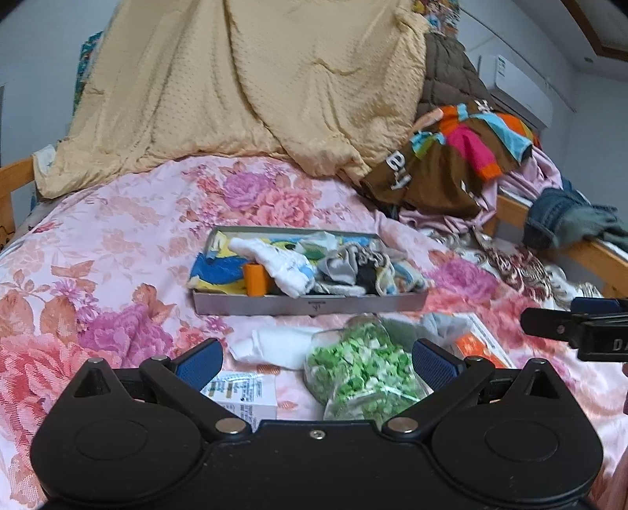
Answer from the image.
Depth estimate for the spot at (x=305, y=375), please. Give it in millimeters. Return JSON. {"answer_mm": 295}
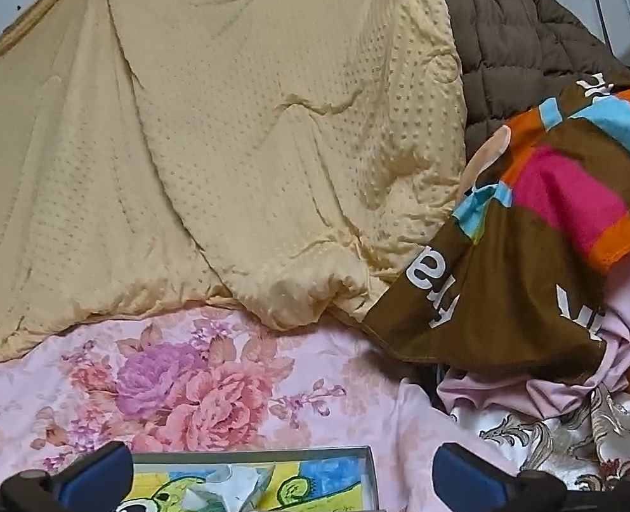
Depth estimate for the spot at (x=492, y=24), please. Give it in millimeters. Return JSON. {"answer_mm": 671}
